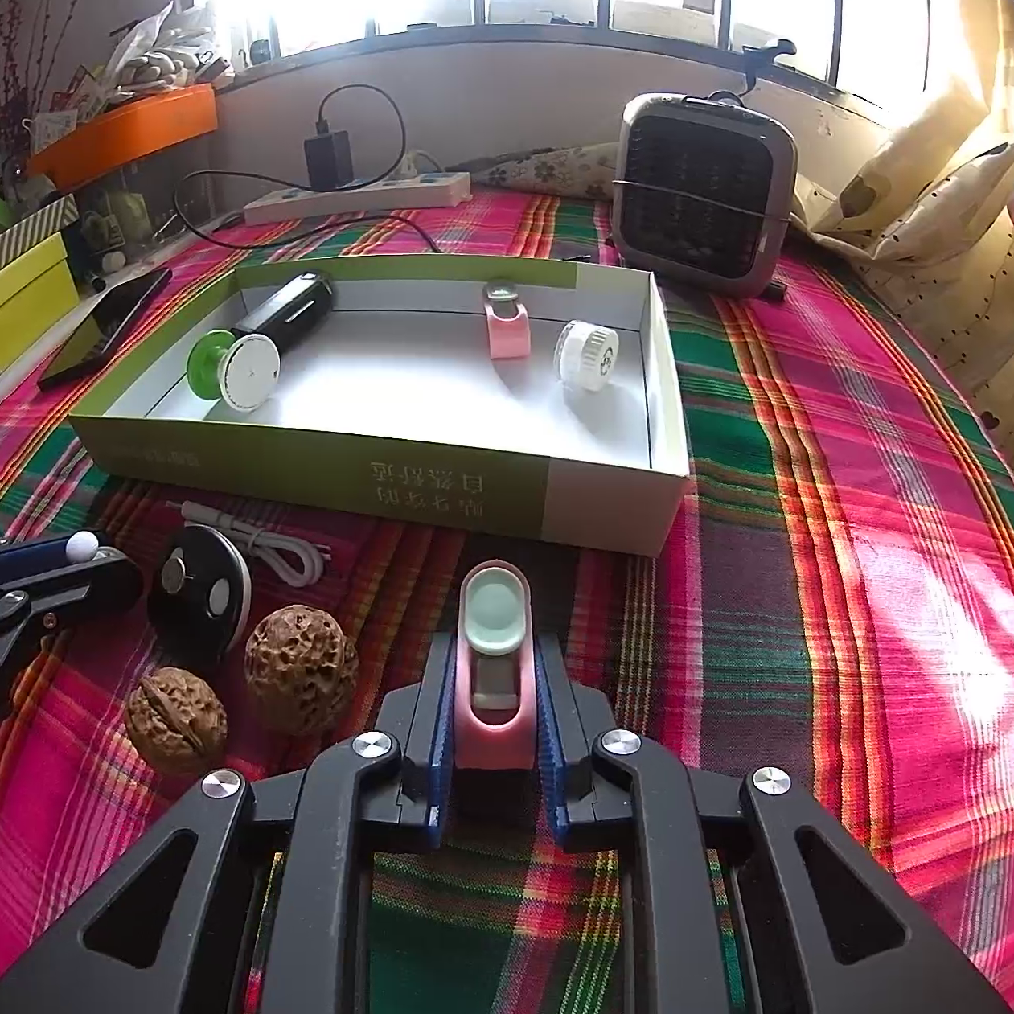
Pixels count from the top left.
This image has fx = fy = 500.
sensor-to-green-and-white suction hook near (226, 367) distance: 17.5 cm
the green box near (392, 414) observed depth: 19.3 cm
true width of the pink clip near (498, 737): 1.7 cm
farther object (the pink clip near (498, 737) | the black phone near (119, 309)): the black phone
